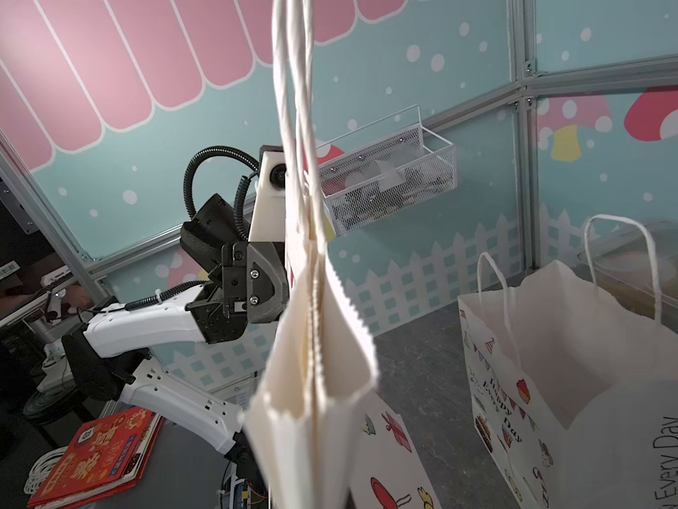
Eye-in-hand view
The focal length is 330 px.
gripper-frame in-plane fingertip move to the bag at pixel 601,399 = right: 25 centimeters and down: 12 centimeters
